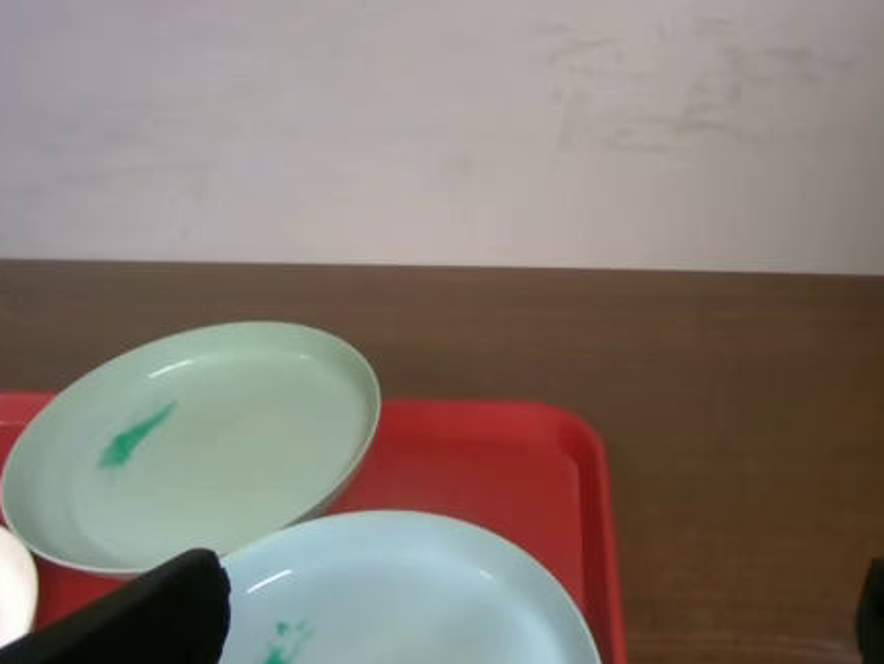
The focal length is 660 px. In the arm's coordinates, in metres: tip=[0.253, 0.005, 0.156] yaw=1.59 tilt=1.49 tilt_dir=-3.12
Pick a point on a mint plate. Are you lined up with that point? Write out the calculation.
Mint plate: pixel (199, 440)
Spot straight below the gripper: below the image
Error right in the image ≈ -0.197 m
Error up in the image ≈ 0.237 m
Image right, in the arm's axes = (cos(yaw), sin(yaw)) = (cos(1.59), sin(1.59)) = (-0.019, 1.000)
Image up, in the arm's axes = (-sin(yaw), cos(yaw)) = (-1.000, -0.019)
Move = error right * image right + error up * image up = -0.197 * (-0.019, 1.000) + 0.237 * (-1.000, -0.019) = (-0.233, -0.202) m
New position = tip + move = (0.253, 0.005) + (-0.233, -0.202) = (0.020, -0.197) m
Length of the move = sqrt((-0.233)^2 + (-0.202)^2) = 0.308 m
Lined up (within 0.02 m)? 0.308 >= 0.02, so no
